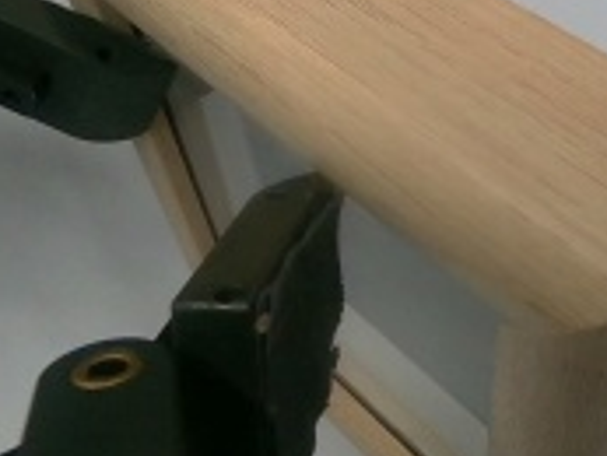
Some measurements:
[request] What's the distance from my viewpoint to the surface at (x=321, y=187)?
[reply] 9 cm
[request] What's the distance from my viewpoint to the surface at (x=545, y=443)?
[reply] 8 cm
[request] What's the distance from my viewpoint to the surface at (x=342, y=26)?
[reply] 9 cm
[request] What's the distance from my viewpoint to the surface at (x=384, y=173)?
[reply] 8 cm
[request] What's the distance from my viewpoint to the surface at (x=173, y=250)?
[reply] 23 cm
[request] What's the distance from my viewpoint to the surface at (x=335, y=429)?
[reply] 19 cm
